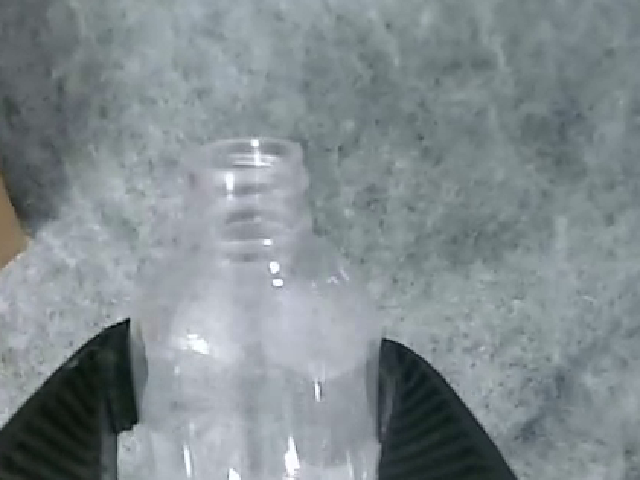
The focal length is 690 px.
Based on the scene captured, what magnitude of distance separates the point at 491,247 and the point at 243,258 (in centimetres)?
5.3

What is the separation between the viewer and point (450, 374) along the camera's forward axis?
0.523 feet

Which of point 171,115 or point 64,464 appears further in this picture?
point 171,115

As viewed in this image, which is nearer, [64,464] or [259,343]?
[64,464]

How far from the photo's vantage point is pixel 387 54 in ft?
0.449

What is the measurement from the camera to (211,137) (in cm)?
14.0

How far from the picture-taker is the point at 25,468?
88 millimetres

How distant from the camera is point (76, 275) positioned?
0.147m

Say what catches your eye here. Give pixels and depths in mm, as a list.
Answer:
- open bottle (256, 259): 136 mm

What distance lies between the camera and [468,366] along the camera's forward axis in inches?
6.26

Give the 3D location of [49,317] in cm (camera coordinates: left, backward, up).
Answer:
(6.0, -14.9, -1.7)

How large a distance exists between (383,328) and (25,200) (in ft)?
0.270

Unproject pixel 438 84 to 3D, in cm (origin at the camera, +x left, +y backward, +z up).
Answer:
(-2.3, -13.9, 3.1)

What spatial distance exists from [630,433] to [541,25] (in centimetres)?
9.4

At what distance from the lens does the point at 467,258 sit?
15.1 cm

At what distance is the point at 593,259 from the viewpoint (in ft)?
0.500

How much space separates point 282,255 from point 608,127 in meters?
0.069
